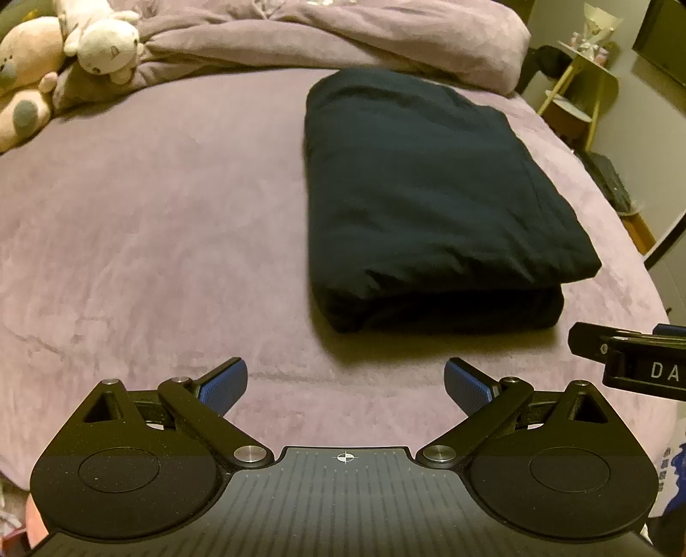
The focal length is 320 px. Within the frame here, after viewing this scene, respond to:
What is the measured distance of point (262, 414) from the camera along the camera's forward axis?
0.22 meters

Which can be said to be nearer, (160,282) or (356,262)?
(356,262)

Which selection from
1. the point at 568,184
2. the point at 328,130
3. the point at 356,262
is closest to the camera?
the point at 356,262

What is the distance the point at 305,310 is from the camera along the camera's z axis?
270 mm

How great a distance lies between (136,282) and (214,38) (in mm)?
633

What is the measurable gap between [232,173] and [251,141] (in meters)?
0.09

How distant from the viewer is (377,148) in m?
0.26

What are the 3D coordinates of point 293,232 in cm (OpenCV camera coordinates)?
(-5.3, -5.2, 32.1)

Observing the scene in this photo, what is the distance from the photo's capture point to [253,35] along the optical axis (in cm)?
55.1

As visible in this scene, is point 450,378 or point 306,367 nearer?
point 450,378

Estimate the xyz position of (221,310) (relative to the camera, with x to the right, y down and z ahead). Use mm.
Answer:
(-108, 24, 263)

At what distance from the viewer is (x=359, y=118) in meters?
0.30

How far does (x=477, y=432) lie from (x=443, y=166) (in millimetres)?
233

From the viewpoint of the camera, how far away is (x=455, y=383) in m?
0.12

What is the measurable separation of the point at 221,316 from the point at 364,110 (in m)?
0.25

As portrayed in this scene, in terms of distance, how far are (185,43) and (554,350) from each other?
899mm

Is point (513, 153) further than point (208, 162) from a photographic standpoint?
No

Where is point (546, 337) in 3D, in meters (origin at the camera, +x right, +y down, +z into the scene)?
(0.202, 0.054, 0.270)

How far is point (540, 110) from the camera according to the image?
62.40 inches

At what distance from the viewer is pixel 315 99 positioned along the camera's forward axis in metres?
0.38

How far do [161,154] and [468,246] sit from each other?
448mm

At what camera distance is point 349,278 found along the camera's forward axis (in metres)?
0.21

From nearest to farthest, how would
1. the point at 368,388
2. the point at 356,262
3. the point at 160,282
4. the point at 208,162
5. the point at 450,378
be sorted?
the point at 450,378
the point at 356,262
the point at 368,388
the point at 160,282
the point at 208,162
